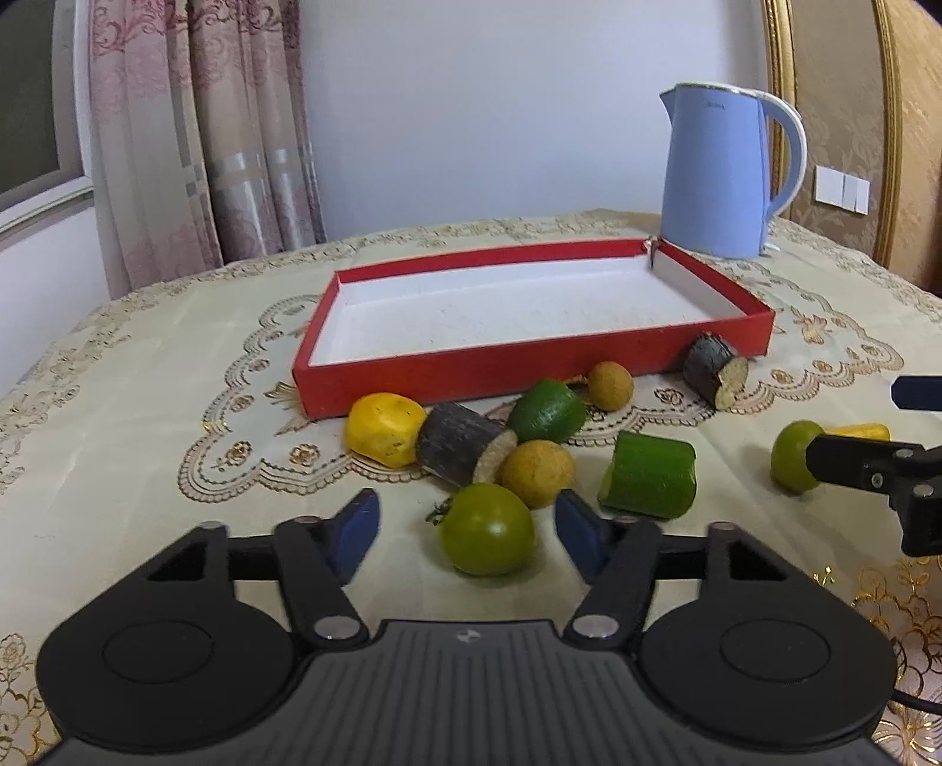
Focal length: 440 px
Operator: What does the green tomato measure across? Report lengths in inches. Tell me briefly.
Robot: Somewhere near 1.4 inches.
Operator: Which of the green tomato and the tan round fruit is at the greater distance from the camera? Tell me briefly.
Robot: The tan round fruit is further.
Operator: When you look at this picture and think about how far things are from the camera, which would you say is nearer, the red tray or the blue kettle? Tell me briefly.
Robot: Going with the red tray.
